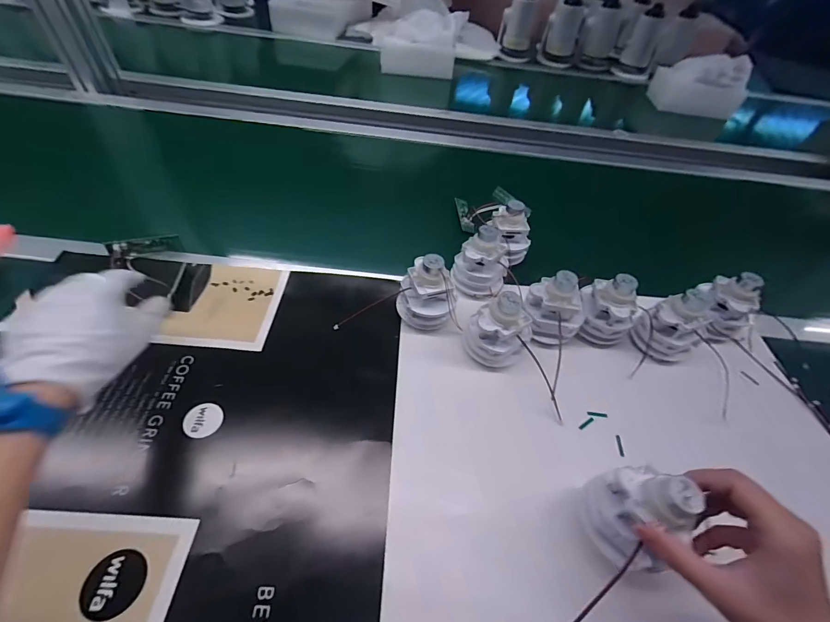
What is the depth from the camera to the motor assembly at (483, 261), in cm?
46.3
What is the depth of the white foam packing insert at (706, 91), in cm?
96.0
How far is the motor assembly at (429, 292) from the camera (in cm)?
42.0
